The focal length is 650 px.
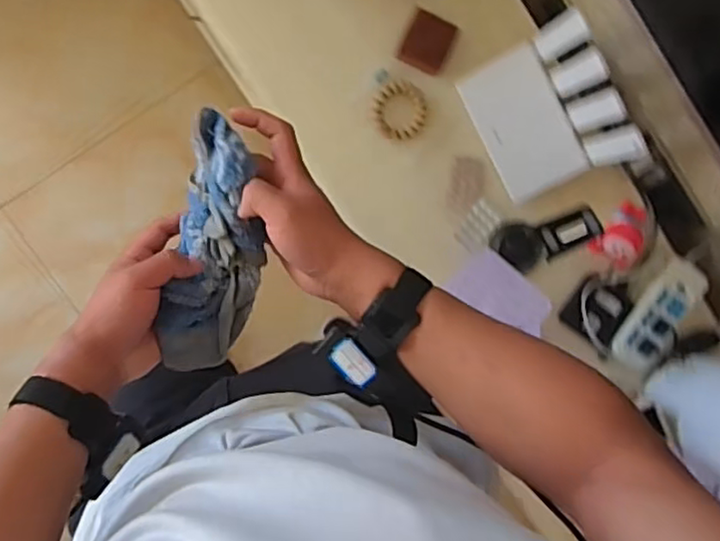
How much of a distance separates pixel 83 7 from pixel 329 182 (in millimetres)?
843

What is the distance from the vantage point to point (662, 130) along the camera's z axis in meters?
1.123

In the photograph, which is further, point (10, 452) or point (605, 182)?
point (605, 182)

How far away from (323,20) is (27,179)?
2.737 ft

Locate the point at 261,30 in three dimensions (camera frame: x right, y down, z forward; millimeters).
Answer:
(-158, -385, 1034)

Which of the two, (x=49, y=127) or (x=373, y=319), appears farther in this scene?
(x=49, y=127)

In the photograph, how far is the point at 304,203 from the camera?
1.622 ft

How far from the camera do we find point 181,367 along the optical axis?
55.0cm

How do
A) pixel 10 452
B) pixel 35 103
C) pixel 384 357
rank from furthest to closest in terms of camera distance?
pixel 35 103
pixel 384 357
pixel 10 452

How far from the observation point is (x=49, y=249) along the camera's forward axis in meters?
1.485

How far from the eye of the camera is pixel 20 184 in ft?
4.738

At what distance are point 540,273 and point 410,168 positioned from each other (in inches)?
11.52

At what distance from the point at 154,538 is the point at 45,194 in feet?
4.244

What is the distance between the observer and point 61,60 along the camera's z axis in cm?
147.9

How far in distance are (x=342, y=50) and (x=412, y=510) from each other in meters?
0.870

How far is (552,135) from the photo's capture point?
42.81 inches

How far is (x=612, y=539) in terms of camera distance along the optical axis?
38.7cm

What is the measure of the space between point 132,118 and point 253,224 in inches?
44.19

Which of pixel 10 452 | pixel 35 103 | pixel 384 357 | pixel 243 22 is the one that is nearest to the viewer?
pixel 10 452

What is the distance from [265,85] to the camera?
1.047 m

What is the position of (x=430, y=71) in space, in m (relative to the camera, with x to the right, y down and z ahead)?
(0.114, -0.324, 1.066)

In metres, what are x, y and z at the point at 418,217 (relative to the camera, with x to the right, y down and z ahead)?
(0.098, -0.089, 1.097)

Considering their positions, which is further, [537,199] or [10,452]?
[537,199]
